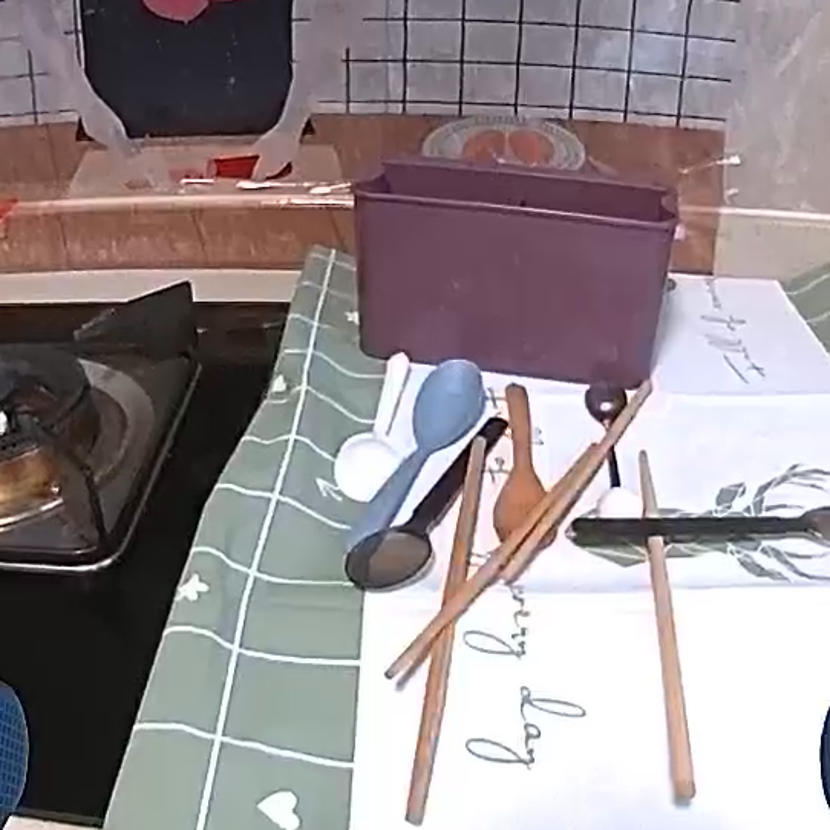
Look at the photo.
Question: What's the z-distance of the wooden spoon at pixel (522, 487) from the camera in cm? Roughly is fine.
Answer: about 46 cm

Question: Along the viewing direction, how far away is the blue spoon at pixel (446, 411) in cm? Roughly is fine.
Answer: about 52 cm

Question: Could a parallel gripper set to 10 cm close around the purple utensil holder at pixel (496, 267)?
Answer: no

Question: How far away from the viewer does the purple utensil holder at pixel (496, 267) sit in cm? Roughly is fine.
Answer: about 53 cm

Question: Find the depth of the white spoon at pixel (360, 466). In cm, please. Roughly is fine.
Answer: about 47 cm

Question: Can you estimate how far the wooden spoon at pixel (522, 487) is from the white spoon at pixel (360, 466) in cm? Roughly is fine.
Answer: about 8 cm

